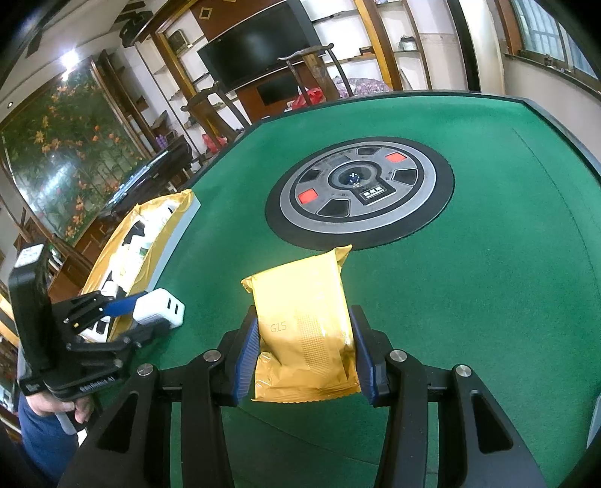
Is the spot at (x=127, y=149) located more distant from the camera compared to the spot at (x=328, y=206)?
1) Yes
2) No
1
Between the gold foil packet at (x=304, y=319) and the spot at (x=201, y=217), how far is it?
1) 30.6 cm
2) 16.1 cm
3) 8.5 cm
1
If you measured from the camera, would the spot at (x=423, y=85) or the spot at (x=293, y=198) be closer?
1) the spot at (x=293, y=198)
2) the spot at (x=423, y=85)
1
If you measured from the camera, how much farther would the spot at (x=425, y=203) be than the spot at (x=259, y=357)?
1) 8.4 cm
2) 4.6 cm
1
